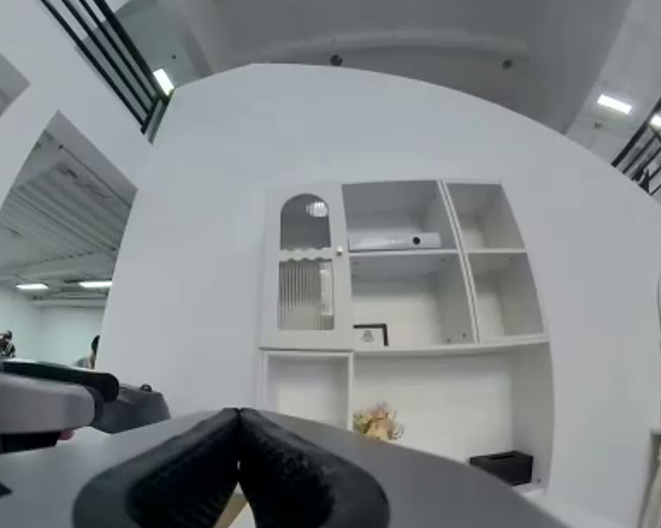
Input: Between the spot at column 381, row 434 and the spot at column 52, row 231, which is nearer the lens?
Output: spot at column 381, row 434
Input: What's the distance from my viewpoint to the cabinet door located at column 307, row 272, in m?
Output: 0.885
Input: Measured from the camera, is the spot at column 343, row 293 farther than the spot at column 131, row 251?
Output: no
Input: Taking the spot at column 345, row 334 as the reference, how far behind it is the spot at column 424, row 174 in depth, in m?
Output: 0.578
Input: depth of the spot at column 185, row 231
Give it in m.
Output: 1.266
